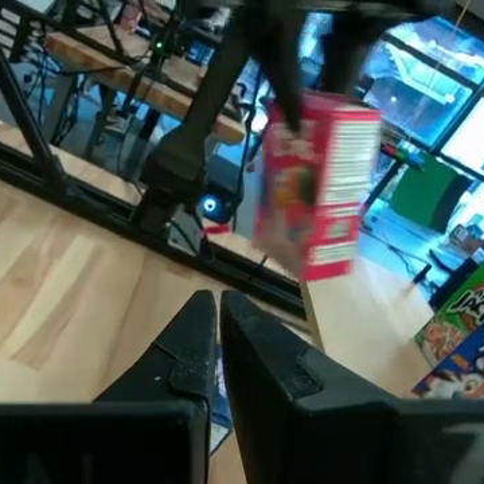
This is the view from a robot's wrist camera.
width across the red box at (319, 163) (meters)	0.072
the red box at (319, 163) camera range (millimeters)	287
